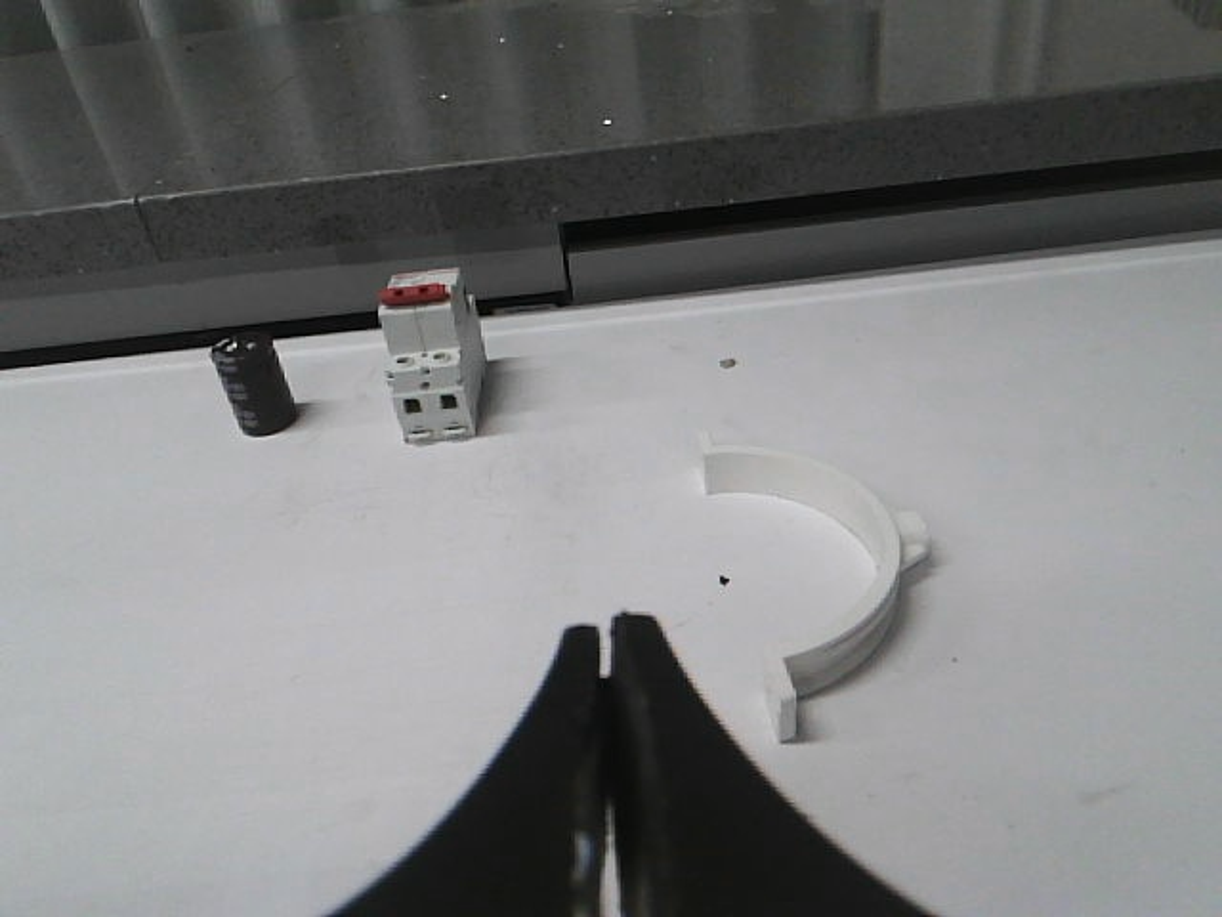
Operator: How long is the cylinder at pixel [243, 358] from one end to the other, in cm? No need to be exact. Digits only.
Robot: 5
